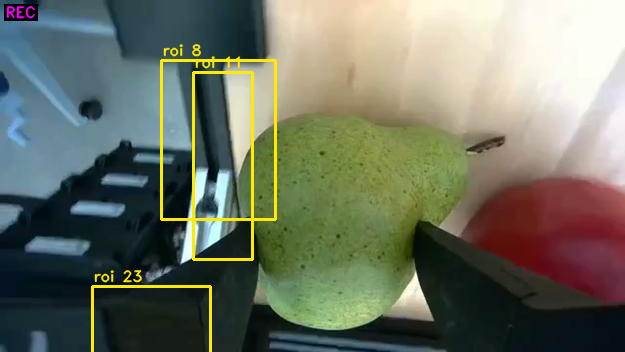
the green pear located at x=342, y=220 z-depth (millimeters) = 90
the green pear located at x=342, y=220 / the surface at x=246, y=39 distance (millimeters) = 73
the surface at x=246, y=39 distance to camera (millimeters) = 113
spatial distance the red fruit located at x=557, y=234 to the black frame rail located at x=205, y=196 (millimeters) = 146
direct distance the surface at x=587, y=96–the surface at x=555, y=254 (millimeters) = 62
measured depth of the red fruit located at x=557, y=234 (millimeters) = 109
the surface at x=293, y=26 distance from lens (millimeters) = 114
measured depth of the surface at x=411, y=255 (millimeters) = 104
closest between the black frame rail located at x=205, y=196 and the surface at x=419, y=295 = black frame rail located at x=205, y=196
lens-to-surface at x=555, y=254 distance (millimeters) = 107
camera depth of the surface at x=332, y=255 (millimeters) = 91
